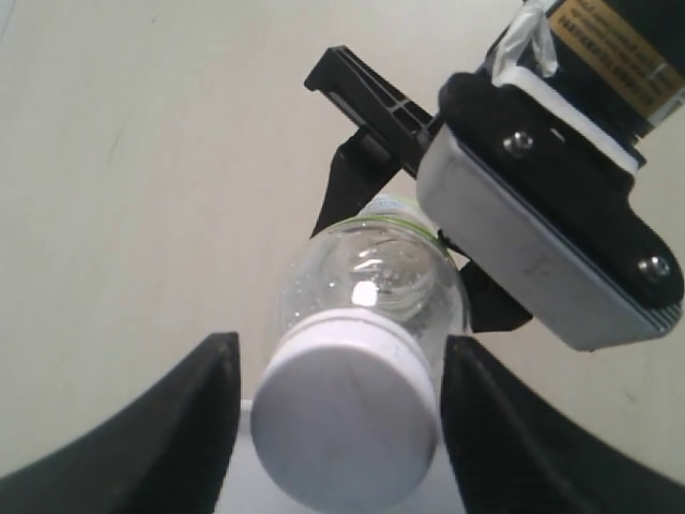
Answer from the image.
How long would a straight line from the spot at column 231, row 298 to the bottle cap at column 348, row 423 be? ~0.247 m
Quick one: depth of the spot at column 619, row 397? ~0.291 m
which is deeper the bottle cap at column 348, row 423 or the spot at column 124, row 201 the spot at column 124, row 201
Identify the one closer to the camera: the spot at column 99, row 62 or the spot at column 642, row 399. the spot at column 642, row 399
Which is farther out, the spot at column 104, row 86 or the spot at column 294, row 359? the spot at column 104, row 86
